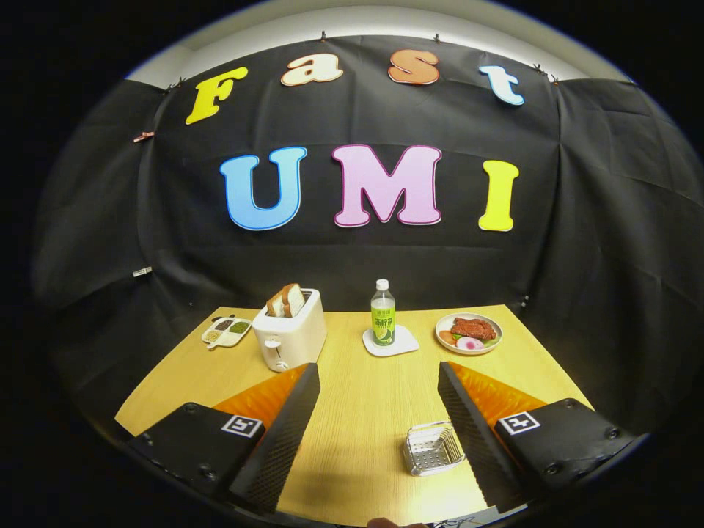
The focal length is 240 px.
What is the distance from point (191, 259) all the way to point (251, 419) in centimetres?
105.6

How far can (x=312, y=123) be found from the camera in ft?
2.211

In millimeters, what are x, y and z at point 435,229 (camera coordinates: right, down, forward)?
(284, -137, 779)

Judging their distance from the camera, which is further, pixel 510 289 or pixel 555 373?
pixel 510 289

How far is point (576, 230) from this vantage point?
61.3 cm

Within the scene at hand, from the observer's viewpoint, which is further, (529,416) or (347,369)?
(347,369)

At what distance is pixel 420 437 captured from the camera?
0.280m

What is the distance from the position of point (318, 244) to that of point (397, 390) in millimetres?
583

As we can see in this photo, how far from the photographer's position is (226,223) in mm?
821

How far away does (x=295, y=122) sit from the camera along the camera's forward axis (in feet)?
2.213

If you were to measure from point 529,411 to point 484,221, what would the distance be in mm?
842

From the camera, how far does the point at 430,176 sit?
71.4cm

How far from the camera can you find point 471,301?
86.7 centimetres

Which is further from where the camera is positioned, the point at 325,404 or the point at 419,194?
the point at 419,194

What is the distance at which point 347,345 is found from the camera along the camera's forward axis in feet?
2.113

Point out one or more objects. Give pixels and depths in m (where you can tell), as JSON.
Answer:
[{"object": "wire cutlery holder", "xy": [430, 448]}, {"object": "counter", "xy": [361, 382], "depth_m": 0.487}]

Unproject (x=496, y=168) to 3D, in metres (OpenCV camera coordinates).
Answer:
(0.498, -0.404, 0.682)

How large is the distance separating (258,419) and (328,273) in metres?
0.785
